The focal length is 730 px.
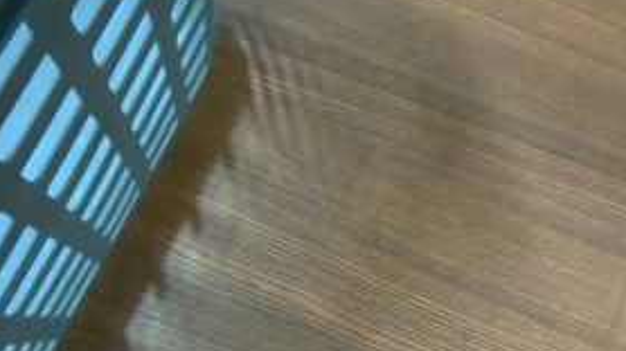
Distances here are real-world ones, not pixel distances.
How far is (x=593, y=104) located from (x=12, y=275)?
31.8 centimetres

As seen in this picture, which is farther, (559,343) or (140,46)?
(559,343)

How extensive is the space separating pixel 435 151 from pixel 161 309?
164 mm

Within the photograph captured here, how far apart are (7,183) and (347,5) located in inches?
10.78

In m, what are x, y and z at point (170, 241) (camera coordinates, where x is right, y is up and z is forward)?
(-0.070, -0.034, 0.389)

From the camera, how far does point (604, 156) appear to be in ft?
1.32

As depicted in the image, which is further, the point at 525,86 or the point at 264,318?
the point at 525,86

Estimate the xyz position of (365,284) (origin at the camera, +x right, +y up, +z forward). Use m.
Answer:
(0.029, -0.057, 0.384)

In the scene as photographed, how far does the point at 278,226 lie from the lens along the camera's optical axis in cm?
39.1

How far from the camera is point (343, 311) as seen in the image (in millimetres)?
380

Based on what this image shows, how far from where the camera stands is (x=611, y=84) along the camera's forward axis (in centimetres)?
41.3

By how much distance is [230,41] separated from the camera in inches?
16.40

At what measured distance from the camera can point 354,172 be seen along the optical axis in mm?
399

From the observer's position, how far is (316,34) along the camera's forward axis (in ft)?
1.37

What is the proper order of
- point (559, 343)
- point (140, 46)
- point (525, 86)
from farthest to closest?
point (525, 86) → point (559, 343) → point (140, 46)

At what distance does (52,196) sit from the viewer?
0.738 feet

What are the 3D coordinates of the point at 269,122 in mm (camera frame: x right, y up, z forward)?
(-21, 28, 405)

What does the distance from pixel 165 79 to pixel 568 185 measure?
22.6cm

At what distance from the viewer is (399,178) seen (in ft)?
1.31

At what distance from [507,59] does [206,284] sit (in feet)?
0.69

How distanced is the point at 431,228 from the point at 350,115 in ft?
0.25

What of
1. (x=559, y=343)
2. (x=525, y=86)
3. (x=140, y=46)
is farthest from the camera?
(x=525, y=86)
